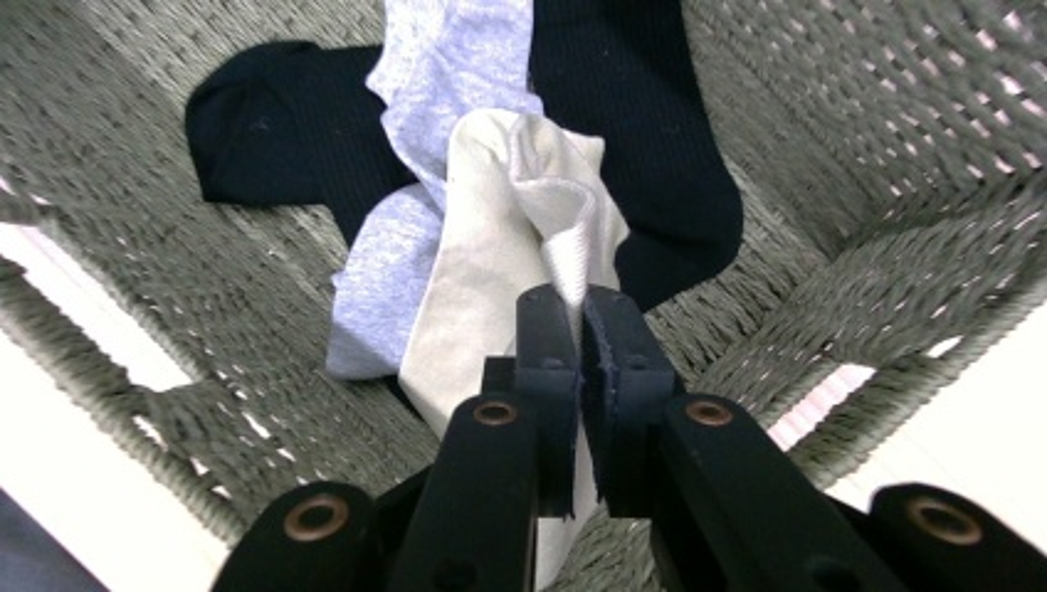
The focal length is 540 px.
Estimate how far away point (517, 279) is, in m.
0.22
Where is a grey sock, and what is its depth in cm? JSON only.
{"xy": [383, 277], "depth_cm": 22.3}
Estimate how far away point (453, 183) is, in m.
0.21
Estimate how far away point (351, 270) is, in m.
0.23
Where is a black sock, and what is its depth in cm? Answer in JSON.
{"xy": [613, 70], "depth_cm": 24.0}
